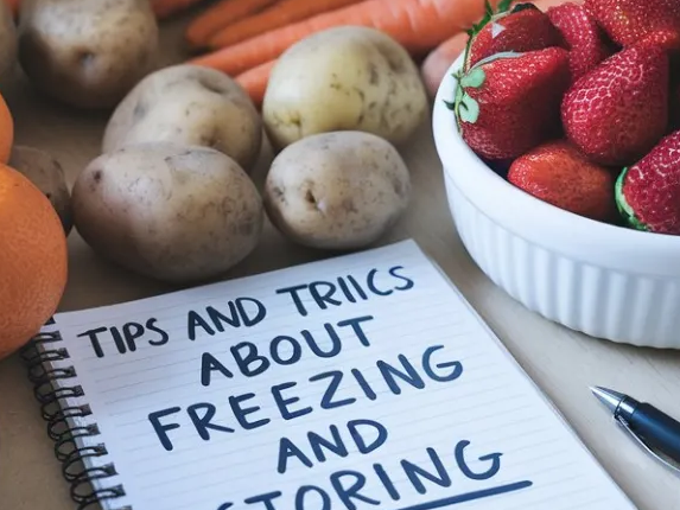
the brown potato near [167, 211]–the white ceramic bowl near [650, 262] distance - 0.154 m.
camera-to-surface at [482, 333] distance - 0.659 m.
the surface at [89, 441] distance from the surface at [482, 333] - 0.132 m.
the brown potato near [167, 211] distance from lens - 0.668 m.
